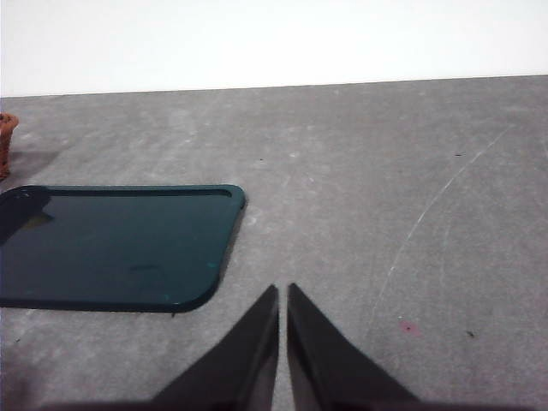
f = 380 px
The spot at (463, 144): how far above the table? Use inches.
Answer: 0.0 inches
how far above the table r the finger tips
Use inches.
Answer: 4.6 inches
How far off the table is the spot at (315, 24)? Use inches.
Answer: 3.8 inches
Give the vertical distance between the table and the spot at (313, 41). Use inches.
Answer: 2.9 inches
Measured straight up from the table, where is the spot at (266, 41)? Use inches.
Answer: 3.0 inches
